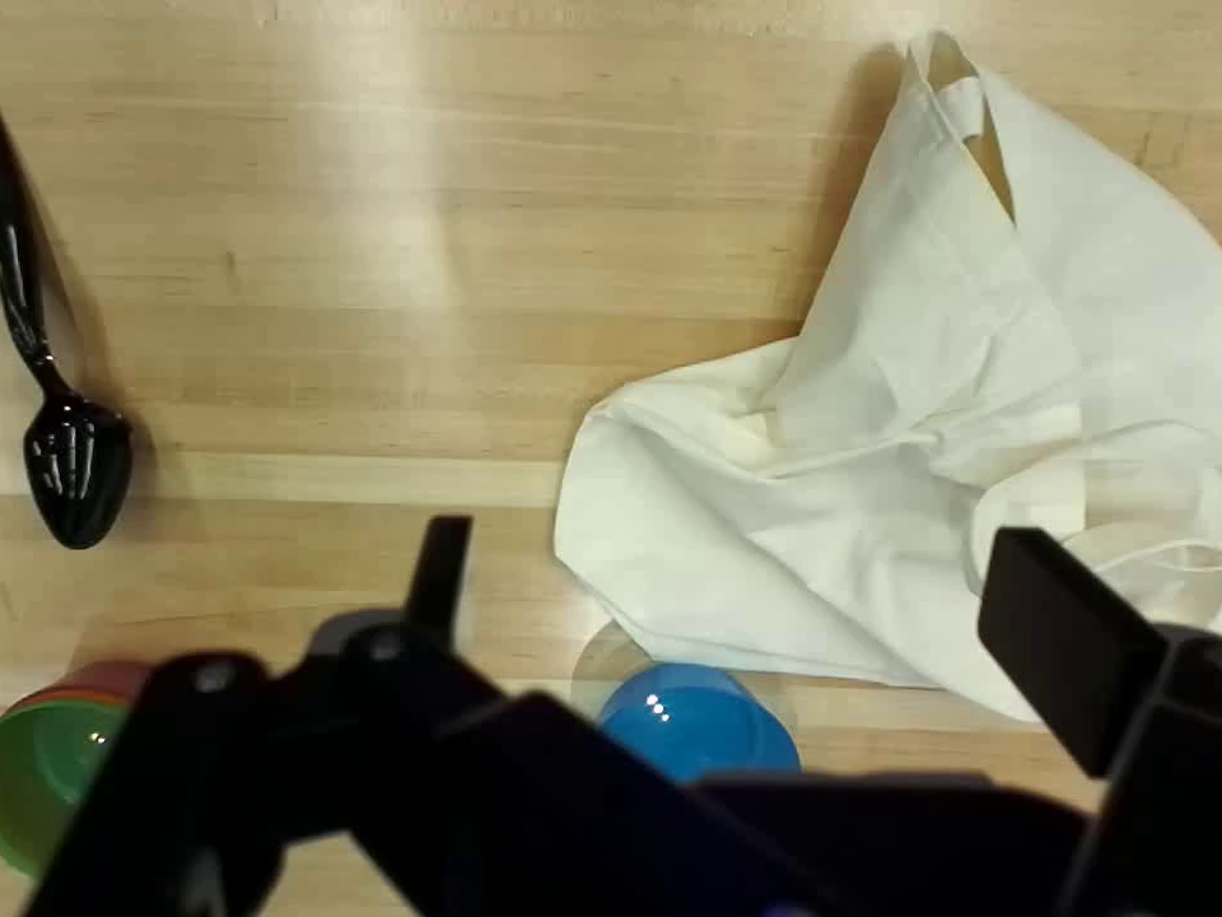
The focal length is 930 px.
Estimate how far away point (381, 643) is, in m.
0.112
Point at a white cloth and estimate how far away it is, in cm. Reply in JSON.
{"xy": [1035, 373], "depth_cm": 40.4}
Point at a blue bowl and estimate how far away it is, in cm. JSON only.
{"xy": [679, 715], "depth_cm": 51.5}
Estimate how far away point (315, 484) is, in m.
0.501
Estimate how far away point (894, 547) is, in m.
0.470
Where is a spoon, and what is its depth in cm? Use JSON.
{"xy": [79, 434], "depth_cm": 46.0}
